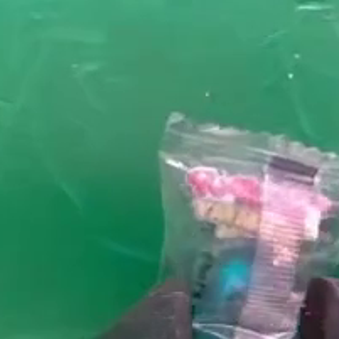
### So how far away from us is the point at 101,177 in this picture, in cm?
10.8 cm

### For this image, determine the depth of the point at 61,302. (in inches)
4.4 in

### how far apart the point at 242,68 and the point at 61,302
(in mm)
59 mm

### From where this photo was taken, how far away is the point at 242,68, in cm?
10.0 cm

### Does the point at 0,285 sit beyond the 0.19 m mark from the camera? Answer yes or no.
no

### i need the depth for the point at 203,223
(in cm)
9.9 cm

